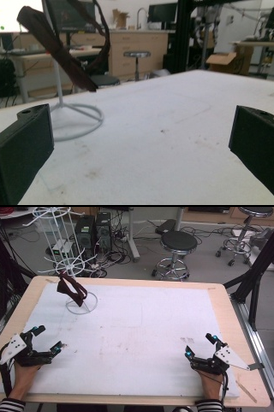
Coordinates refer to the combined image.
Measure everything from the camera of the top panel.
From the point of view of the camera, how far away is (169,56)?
3.433m

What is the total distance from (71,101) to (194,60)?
12.220 feet

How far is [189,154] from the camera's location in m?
0.228

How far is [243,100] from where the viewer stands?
0.423 meters

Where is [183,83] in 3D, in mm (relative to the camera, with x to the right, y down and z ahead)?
(135, -56, 554)

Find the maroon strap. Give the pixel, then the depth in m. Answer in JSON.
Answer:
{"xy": [62, 51], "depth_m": 0.251}

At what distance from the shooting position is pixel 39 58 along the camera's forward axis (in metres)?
1.241

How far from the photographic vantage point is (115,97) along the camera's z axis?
423 millimetres

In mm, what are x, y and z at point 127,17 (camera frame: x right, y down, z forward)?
(-176, -1476, 3207)

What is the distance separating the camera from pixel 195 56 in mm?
3680

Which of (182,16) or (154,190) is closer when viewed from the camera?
(154,190)

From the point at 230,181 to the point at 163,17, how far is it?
139.42 inches

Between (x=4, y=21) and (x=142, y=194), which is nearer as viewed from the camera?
(x=142, y=194)

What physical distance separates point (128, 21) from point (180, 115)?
3.318m

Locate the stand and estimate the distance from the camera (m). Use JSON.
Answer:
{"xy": [77, 115], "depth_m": 0.325}

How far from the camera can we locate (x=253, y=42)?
2212mm

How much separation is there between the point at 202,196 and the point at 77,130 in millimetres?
187

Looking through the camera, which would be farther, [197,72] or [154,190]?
[197,72]

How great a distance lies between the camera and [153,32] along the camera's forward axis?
332.1 cm
